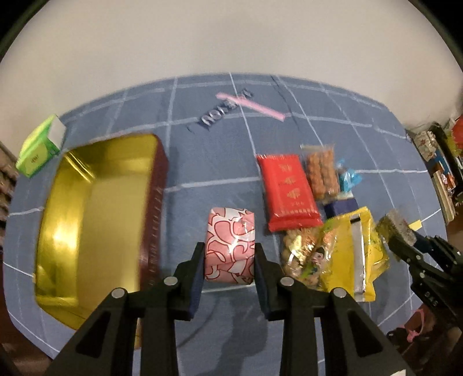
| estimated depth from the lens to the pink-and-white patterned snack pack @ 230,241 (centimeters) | 11.5 |
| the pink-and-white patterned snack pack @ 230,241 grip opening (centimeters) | 3.2 |
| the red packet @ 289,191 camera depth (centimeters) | 19.6 |
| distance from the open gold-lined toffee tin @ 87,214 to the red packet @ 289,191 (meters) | 0.273 |
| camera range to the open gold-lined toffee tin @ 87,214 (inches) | 7.7 |
